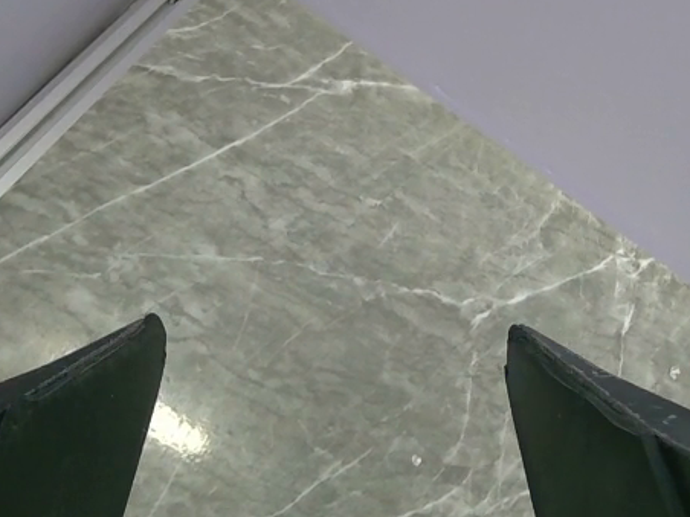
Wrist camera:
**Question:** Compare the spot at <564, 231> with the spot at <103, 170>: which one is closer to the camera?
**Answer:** The spot at <103, 170>.

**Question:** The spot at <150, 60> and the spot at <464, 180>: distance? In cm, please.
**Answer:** 26.3 centimetres.

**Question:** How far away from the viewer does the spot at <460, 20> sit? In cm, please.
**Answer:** 45.1 centimetres.

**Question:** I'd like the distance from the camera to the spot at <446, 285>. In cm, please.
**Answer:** 46.0 centimetres.

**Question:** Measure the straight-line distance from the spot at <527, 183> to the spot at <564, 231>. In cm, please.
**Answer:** 5.2 centimetres.

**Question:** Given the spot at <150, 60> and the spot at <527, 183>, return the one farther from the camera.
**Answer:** The spot at <527, 183>.

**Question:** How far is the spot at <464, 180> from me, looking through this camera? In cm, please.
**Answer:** 49.8 centimetres.

